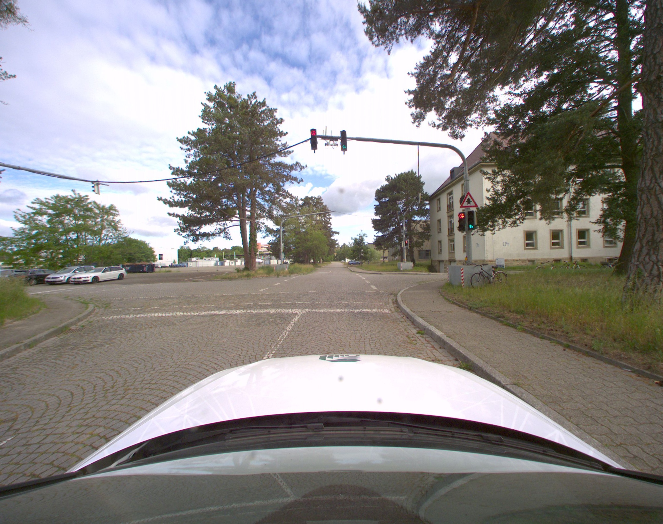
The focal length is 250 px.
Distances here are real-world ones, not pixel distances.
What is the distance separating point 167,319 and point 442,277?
56.3 ft

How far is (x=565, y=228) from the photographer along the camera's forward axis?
28129mm

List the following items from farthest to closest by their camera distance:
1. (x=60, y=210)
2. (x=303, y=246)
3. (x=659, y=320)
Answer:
(x=303, y=246) → (x=60, y=210) → (x=659, y=320)

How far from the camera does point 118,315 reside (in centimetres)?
816

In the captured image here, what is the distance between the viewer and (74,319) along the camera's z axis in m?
7.21

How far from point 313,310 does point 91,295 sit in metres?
14.4

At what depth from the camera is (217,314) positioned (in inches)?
295

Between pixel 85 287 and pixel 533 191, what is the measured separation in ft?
90.5

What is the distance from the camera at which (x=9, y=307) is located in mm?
7327

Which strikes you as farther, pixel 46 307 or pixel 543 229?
pixel 543 229

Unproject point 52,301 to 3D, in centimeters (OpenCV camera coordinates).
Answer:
(-1315, 187, 1149)

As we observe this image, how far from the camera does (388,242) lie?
42036 millimetres

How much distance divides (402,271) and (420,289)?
16227 millimetres

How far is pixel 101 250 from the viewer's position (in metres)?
30.9

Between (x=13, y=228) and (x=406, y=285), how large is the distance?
138ft

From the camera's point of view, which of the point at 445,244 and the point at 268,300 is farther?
the point at 445,244

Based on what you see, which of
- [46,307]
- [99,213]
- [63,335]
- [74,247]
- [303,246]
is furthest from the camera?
[303,246]

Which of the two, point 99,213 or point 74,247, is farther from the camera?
point 99,213

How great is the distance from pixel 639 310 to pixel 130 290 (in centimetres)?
2138

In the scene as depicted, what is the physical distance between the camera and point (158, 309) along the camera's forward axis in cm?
878

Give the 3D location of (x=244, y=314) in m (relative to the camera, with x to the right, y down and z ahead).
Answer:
(-2.76, 1.58, 7.43)

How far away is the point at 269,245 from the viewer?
64592 millimetres

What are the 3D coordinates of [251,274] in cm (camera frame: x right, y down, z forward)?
(-797, 130, 2338)
